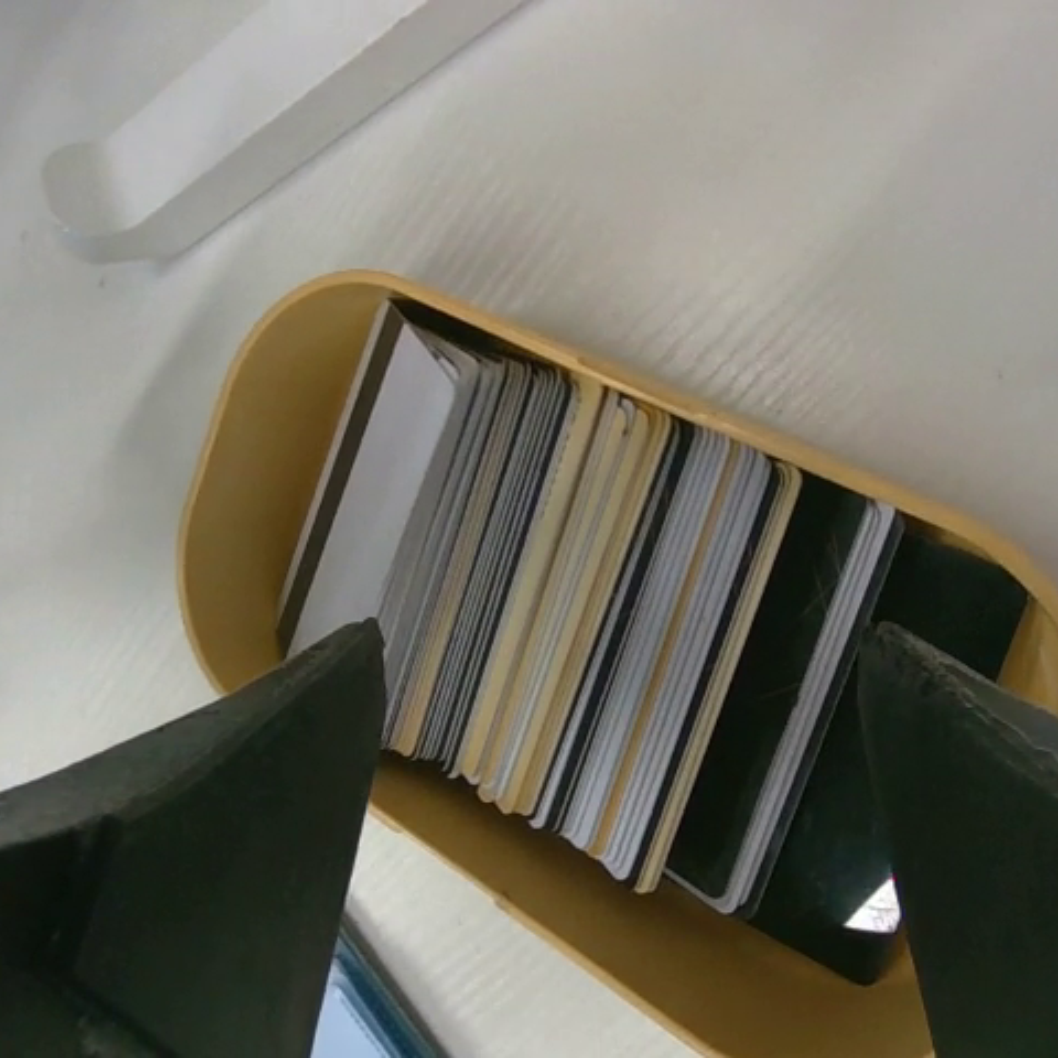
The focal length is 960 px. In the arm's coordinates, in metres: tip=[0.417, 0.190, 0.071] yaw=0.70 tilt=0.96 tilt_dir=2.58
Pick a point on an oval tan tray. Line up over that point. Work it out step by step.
Oval tan tray: at (752, 1003)
Where the gripper would land: (680, 625)
Gap right in the picture ≈ 0.012 m
Gap up in the picture ≈ -0.069 m
Picture right, in the arm's axes = (cos(yaw), sin(yaw)) = (cos(0.70), sin(0.70)) = (0.765, 0.644)
Picture up, in the arm's axes = (-sin(yaw), cos(yaw)) = (-0.644, 0.765)
Move = gap right × picture right + gap up × picture up = 0.012 × (0.765, 0.644) + (-0.069) × (-0.644, 0.765) = (0.054, -0.045) m
Target = tip + move = (0.417, 0.190) + (0.054, -0.045) = (0.471, 0.145) m
Distance to move = √(0.054² + (-0.045)²) = 0.070 m
Already lined up (within 0.02 m)? 0.070 ≥ 0.02, so no
